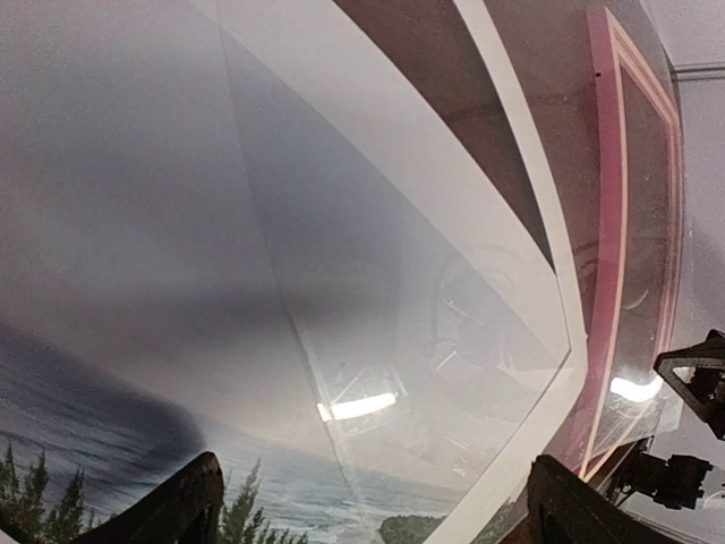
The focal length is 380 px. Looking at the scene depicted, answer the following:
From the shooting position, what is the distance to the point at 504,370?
0.626ft

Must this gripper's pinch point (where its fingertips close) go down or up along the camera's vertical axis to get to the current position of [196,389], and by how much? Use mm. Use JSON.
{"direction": "up", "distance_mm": 22}

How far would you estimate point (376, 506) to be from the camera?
0.491 feet

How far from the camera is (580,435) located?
0.286 meters

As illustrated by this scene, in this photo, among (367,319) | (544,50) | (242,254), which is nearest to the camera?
(242,254)

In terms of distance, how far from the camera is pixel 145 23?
76 millimetres

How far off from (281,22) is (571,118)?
20.1cm

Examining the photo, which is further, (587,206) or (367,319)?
(587,206)

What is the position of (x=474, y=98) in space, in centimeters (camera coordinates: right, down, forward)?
(4.6, -8.4, 15.6)

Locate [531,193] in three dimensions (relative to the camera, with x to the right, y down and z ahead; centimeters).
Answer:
(8.6, -4.9, 18.9)

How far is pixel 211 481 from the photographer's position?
8.7 cm

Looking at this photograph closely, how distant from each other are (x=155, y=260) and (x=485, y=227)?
0.135 m

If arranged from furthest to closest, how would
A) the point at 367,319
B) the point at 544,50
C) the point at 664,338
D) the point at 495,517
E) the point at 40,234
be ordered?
the point at 664,338 > the point at 495,517 > the point at 544,50 > the point at 367,319 > the point at 40,234

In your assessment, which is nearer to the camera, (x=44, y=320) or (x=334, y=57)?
(x=44, y=320)

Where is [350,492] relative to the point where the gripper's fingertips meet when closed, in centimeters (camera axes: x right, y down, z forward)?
(-1.0, 3.2, 4.7)

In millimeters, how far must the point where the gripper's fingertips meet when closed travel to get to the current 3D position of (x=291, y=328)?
53

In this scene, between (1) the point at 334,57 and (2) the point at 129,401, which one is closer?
(2) the point at 129,401

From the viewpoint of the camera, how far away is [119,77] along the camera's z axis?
0.076 meters

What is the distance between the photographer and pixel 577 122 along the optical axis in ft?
0.725

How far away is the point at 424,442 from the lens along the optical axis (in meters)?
0.161

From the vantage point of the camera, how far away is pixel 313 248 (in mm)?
118

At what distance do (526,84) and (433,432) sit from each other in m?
0.187

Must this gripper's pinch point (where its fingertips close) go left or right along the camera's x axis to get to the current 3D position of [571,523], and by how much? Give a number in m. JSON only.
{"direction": "right", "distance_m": 0.044}

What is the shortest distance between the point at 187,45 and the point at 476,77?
12.6 centimetres

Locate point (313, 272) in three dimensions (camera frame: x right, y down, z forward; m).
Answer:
(-0.018, -0.003, 0.119)

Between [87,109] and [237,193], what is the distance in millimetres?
49

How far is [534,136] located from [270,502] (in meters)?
0.215
